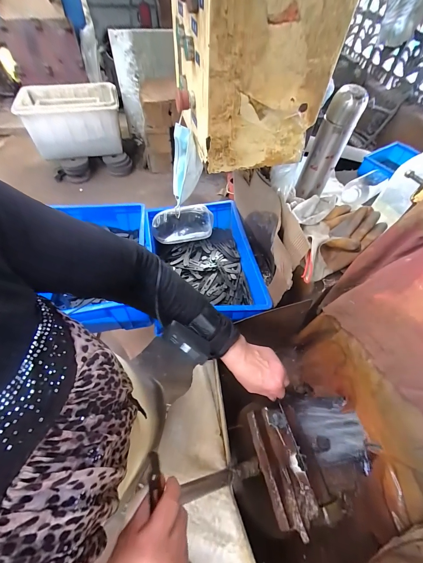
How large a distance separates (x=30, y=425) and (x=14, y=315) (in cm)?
8.5

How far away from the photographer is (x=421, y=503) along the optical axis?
336 mm

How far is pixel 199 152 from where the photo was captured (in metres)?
0.502

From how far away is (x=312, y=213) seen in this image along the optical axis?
1.819 feet

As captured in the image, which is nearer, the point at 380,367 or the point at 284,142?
the point at 380,367

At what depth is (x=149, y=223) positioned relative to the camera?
841mm

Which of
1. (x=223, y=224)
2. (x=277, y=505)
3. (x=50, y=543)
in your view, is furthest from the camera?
(x=223, y=224)

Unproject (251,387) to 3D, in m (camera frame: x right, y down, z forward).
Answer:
(0.065, 0.176, 0.415)

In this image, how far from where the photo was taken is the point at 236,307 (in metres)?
0.615

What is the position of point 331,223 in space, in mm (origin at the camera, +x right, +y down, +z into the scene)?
(266, -128, 555)

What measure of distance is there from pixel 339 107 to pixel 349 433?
23.67 inches

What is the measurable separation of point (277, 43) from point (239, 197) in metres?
0.488

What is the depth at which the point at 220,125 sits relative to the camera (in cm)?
41.6

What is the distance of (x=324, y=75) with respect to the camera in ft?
1.286

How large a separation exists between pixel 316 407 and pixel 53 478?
473 mm

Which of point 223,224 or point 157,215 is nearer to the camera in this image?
point 157,215

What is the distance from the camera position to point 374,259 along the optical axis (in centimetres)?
44.5

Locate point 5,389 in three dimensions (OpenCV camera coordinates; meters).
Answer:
(-0.149, 0.078, 0.182)

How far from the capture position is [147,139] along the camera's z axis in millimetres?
1972

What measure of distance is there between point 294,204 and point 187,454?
1.916 ft

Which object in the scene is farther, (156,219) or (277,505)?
(156,219)

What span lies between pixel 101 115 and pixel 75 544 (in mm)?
2384

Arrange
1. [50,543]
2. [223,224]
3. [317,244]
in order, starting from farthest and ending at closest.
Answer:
[223,224], [317,244], [50,543]
